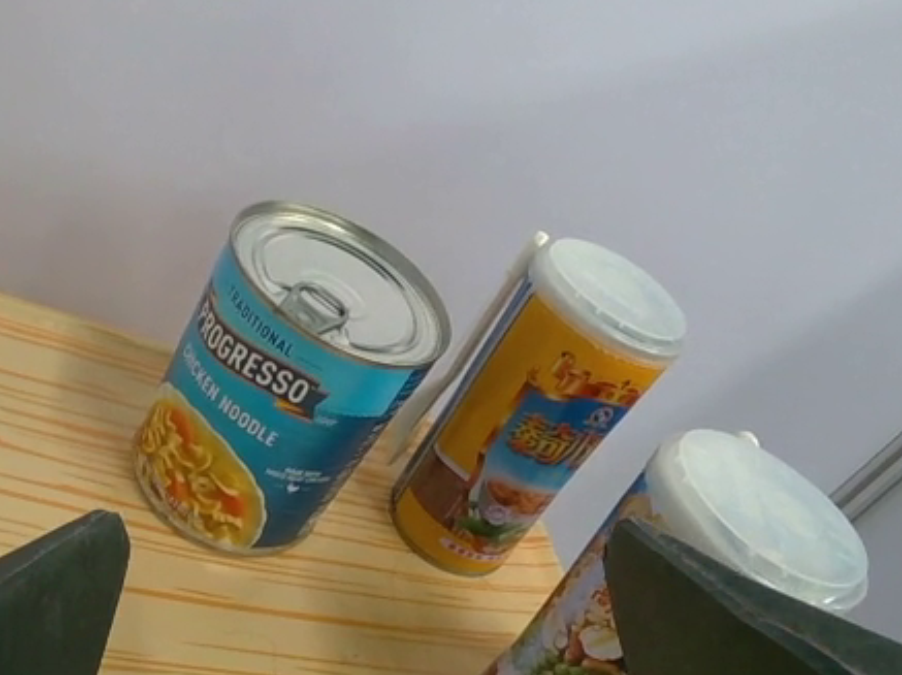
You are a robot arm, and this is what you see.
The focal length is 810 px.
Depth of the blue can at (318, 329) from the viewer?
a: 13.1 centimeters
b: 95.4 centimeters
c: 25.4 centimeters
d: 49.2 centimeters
c
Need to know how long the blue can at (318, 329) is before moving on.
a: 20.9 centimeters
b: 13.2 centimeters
b
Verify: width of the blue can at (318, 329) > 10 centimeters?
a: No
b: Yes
a
